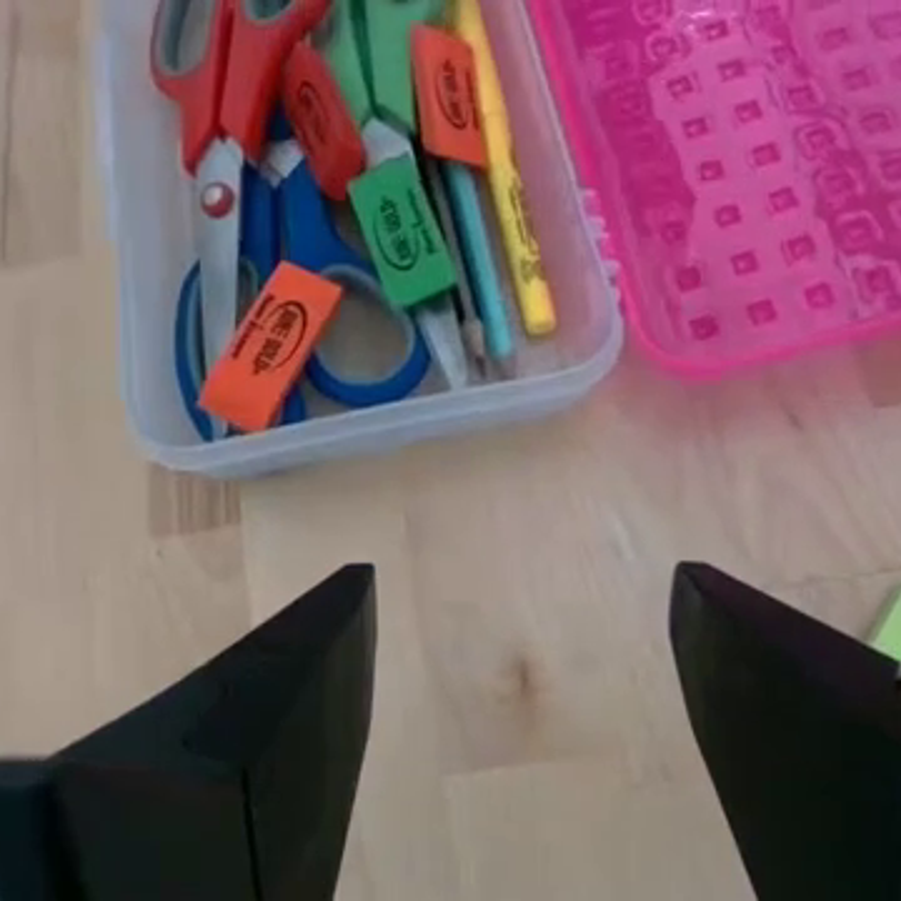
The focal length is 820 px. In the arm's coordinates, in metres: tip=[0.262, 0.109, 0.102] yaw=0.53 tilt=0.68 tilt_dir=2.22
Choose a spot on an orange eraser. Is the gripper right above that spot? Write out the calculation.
Orange eraser: pixel (254, 376)
Where the gripper would land: (522, 656)
Offset right in the picture: about -0.070 m
Offset up in the picture: about 0.072 m
Picture right, in the arm's axes = (cos(yaw), sin(yaw)) = (cos(0.53), sin(0.53)) = (0.863, 0.506)
Picture up, in the arm's axes = (-sin(yaw), cos(yaw)) = (-0.506, 0.863)
Move = offset right * picture right + offset up * picture up = -0.070 * (0.863, 0.506) + 0.072 * (-0.506, 0.863) = (-0.097, 0.027) m
New position = tip + move = (0.262, 0.109) + (-0.097, 0.027) = (0.165, 0.136) m
Length of the move = sqrt((-0.097)^2 + 0.027^2) = 0.101 m
Lined up (within 0.02 m)? 0.101 >= 0.02, so no
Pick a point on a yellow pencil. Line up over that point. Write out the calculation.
Yellow pencil: pixel (531, 289)
Where the gripper would land: (522, 656)
Offset right in the picture: about 0.006 m
Offset up in the picture: about 0.105 m
Picture right, in the arm's axes = (cos(yaw), sin(yaw)) = (cos(0.53), sin(0.53)) = (0.863, 0.506)
Picture up, in the arm's axes = (-sin(yaw), cos(yaw)) = (-0.506, 0.863)
Move = offset right * picture right + offset up * picture up = 0.006 * (0.863, 0.506) + 0.105 * (-0.506, 0.863) = (-0.048, 0.094) m
New position = tip + move = (0.262, 0.109) + (-0.048, 0.094) = (0.214, 0.203) m
Length of the move = sqrt((-0.048)^2 + 0.094^2) = 0.106 m
Lined up already (within 0.02 m)? 0.106 >= 0.02, so no
